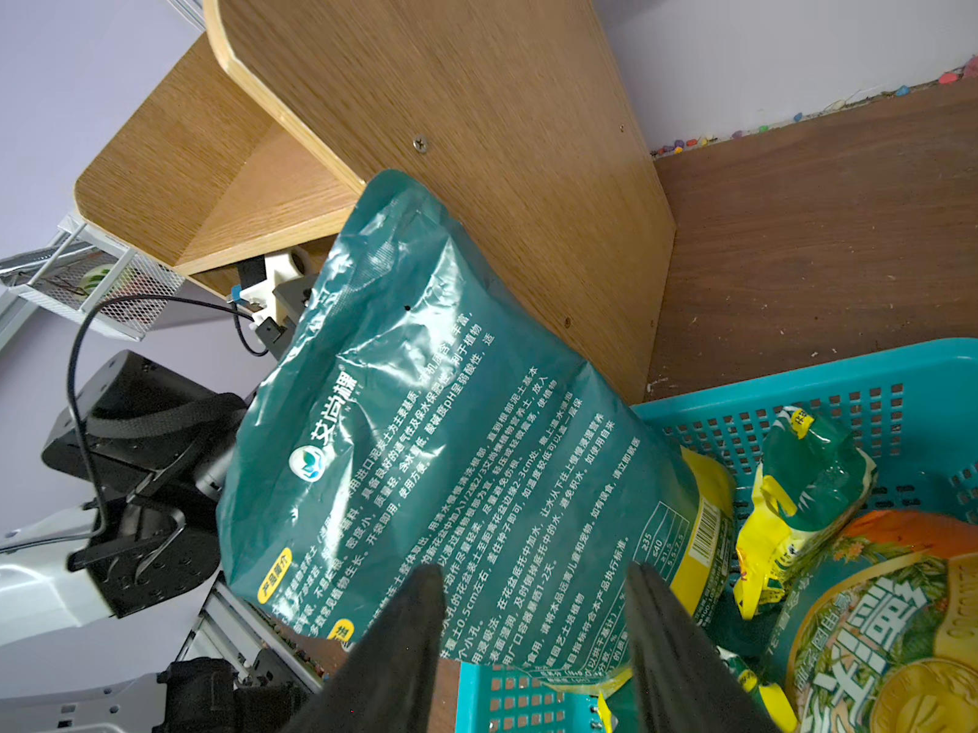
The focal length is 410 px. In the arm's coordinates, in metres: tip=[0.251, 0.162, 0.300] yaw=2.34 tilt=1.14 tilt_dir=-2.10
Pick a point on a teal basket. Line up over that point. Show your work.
Teal basket: at (971, 429)
Spot straight below the gripper: (729, 643)
Offset right in the picture: about 0.168 m
Offset up in the picture: about 0.096 m
Picture right, in the arm's axes = (cos(yaw), sin(yaw)) = (cos(2.34), sin(2.34)) = (-0.696, 0.718)
Picture up, in the arm's axes = (-sin(yaw), cos(yaw)) = (-0.718, -0.696)
Move = offset right * picture right + offset up * picture up = 0.168 * (-0.696, 0.718) + 0.096 * (-0.718, -0.696) = (-0.186, 0.054) m
Goal = tip + move = (0.251, 0.162) + (-0.186, 0.054) = (0.065, 0.216) m
Distance to move = sqrt((-0.186)^2 + 0.054^2) = 0.194 m
Lined up already (within 0.02 m)? 0.194 >= 0.02, so no
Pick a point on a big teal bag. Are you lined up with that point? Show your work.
Big teal bag: at (437, 438)
Spot straight below the gripper: (729, 643)
Offset right in the picture: about -0.077 m
Offset up in the picture: about 0.070 m
Picture right, in the arm's axes = (cos(yaw), sin(yaw)) = (cos(2.34), sin(2.34)) = (-0.696, 0.718)
Picture up, in the arm's axes = (-sin(yaw), cos(yaw)) = (-0.718, -0.696)
Move = offset right * picture right + offset up * picture up = -0.077 * (-0.696, 0.718) + 0.070 * (-0.718, -0.696) = (0.003, -0.104) m
Goal = tip + move = (0.251, 0.162) + (0.003, -0.104) = (0.254, 0.058) m
Distance to move = sqrt(0.003^2 + (-0.104)^2) = 0.104 m
Lined up (within 0.02 m)? 0.104 >= 0.02, so no
